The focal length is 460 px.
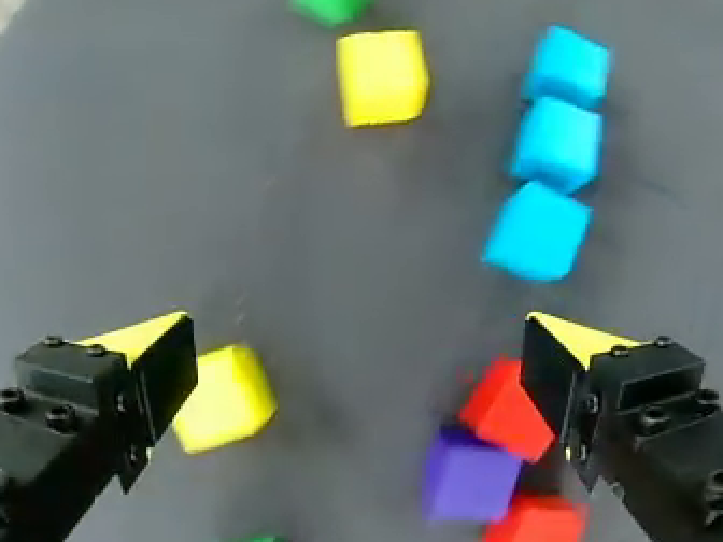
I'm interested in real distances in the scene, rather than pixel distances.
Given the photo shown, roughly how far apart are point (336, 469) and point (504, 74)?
0.672ft

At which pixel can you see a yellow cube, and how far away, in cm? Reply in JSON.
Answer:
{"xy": [229, 394], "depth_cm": 15.7}

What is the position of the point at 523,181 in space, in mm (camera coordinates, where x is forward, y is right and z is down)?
(200, 76, -39)

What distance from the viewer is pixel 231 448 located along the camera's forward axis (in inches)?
7.24

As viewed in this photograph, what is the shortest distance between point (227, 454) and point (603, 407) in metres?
0.16

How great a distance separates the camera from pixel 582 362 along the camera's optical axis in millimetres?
80

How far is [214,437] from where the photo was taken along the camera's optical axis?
0.15m

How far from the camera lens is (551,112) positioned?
17.4cm

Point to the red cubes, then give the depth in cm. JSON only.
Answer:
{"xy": [506, 409], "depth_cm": 15.8}

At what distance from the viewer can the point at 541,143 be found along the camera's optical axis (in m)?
0.17

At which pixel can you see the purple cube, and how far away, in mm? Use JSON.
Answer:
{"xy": [470, 478], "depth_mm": 154}

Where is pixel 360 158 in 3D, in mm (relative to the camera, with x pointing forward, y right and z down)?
(201, -1, -51)

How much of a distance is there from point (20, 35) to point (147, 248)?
7.41 inches

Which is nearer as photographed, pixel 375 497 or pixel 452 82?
pixel 375 497

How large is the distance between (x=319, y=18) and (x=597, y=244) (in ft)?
0.60

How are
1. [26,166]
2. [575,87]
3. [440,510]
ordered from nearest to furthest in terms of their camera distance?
[440,510] → [575,87] → [26,166]

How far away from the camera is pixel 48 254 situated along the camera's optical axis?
0.19 metres

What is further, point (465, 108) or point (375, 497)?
point (465, 108)

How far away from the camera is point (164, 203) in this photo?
0.646ft

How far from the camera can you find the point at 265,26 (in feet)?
0.69
